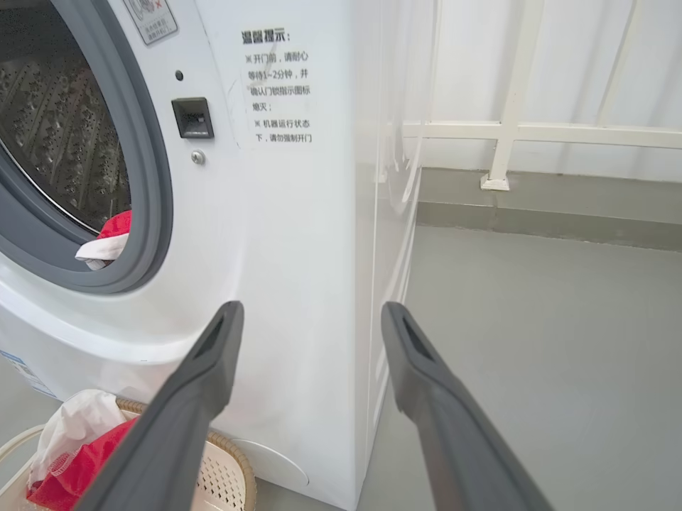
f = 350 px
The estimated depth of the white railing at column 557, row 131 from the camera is 90 cm.
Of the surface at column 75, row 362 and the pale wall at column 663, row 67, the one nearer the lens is the surface at column 75, row 362.
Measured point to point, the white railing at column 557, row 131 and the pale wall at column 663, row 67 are 27 cm apart.
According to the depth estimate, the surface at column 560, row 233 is 92 cm from the camera.
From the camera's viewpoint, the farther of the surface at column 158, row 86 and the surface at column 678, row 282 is the surface at column 678, row 282.
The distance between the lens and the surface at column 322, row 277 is 20 cm.
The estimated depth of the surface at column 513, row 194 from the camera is 97 cm.
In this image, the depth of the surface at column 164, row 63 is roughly 17 cm.
